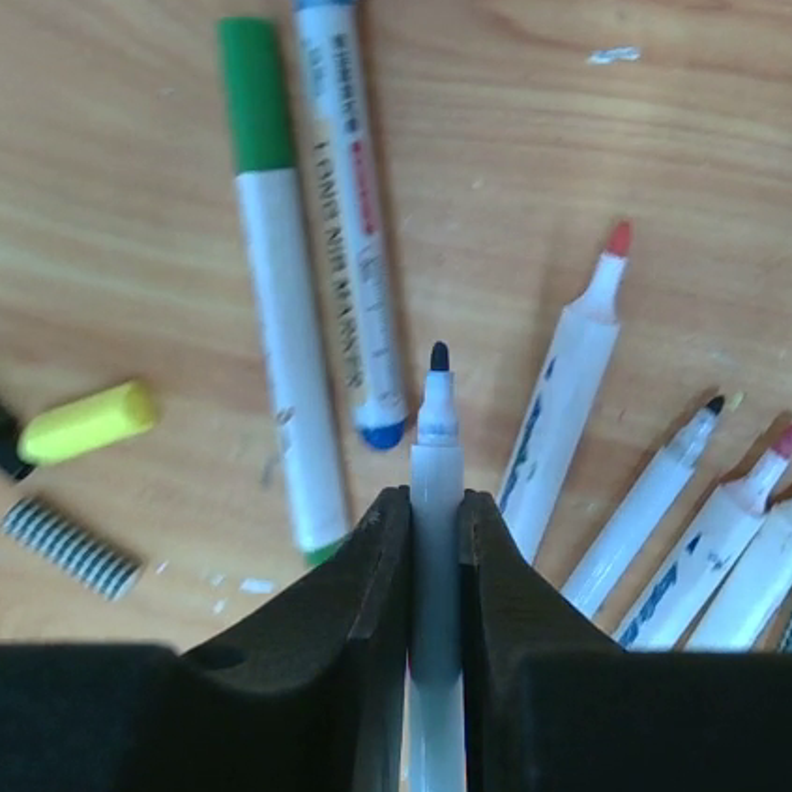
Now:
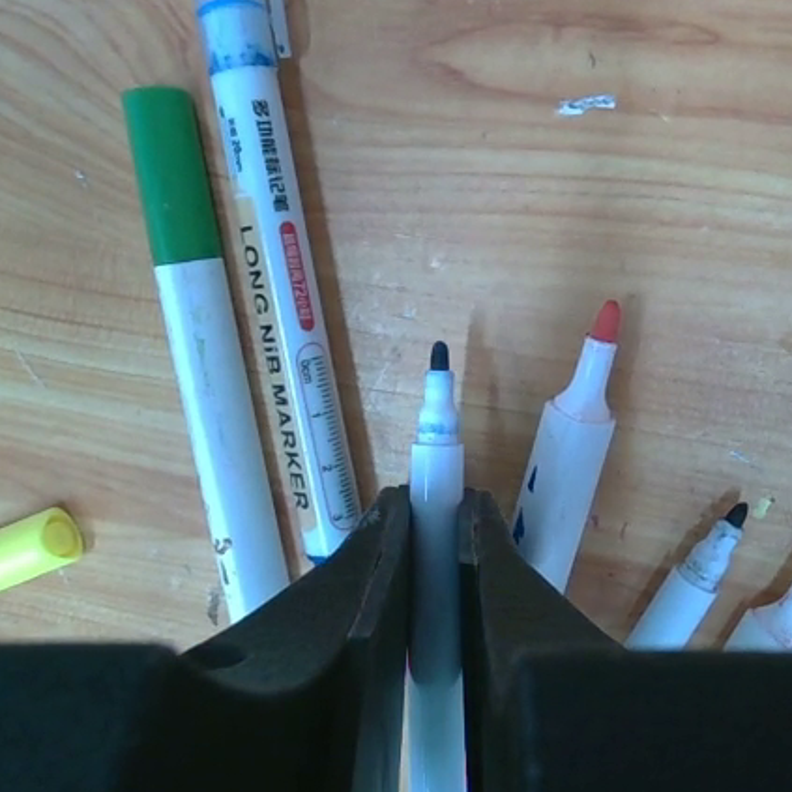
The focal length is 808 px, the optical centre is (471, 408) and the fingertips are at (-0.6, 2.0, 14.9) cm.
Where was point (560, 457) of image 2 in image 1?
[574, 352]
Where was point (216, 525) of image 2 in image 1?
[276, 401]
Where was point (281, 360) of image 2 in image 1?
[345, 260]
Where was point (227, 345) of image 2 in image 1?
[294, 247]
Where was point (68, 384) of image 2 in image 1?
[148, 275]
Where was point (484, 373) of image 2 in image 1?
[514, 279]
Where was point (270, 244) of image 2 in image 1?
[341, 160]
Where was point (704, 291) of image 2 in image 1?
[701, 218]
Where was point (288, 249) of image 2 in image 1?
[357, 164]
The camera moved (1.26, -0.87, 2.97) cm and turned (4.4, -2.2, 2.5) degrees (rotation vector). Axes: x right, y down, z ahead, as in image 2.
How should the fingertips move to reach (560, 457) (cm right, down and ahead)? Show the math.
Match in image 1: (574, 352)
Lens distortion: small
Corrected for the turn = (574, 352) rotated by (-4.4, 2.2, -2.5) degrees = (604, 409)
Shift in y = 409 - 457 = -48 px
Pixels from centre = 409 - 408 = 1 px
Depth = (focal length * move down - pixels from centre * move ahead) / shift = (808 * (-0.87) - 1 * 2.97) / (-48) = (-702.96 - 2.97) / (-48) = -705.93 / (-48) = 14.7 cm
Right of the camera = (x - centre x) * depth / focal length = (560 - 471) * 14.7 / 808 = 1.6 cm
Down from the camera = (y - centre y) * depth / focal length = (457 - 408) * 14.7 / 808 = 0.9 cm
From the fingertips = (right, down, depth) - fingertips = (1.6, 0.9, 14.7) - (-0.6, 2.0, 14.9) = (2.2, -1.1, -0.2) cm
Is that point where the fingertips would close? maybe
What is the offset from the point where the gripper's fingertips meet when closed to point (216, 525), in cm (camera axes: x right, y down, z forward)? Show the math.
Match in image 1: (276, 401)
Lens distortion: small
Corrected for the turn = (276, 401) rotated by (-4.4, 2.2, -2.5) degrees = (309, 471)
Shift in x = 309 - 216 = 93 px
Pixels from centre = 309 - 471 = -162 px
Depth = (focal length * move right - pixels from centre * move ahead) / shift = (808 * 1.26 - (-162) * 2.97) / 93 = (1018.08 - (-481.14)) / 93 = 1499.22 / 93 = 16.1 cm
Right of the camera = (x - centre x) * depth / focal length = (216 - 471) * 16.1 / 808 = -5.1 cm
Down from the camera = (y - centre y) * depth / focal length = (525 - 408) * 16.1 / 808 = 2.3 cm
From the fingertips = (right, down, depth) - fingertips = (-5.1, 2.3, 16.1) - (-0.6, 2.0, 14.9) = (-4.5, 0.3, 1.2) cm
Is that point where the fingertips would close? maybe
